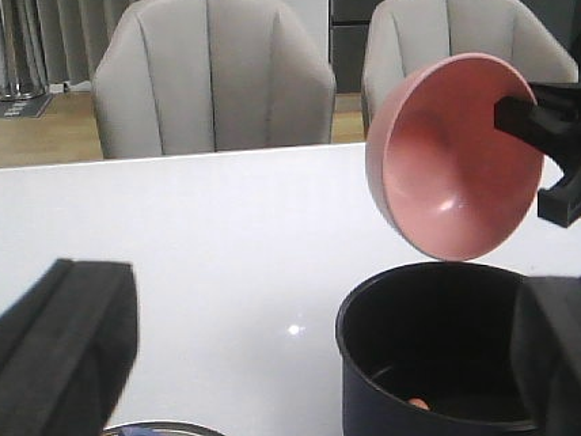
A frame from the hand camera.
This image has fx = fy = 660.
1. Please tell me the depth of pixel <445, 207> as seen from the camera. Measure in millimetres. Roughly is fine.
447
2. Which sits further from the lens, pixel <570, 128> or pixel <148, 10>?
pixel <148, 10>
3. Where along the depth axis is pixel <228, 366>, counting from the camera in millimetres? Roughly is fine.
543
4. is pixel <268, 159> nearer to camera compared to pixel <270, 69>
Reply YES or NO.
YES
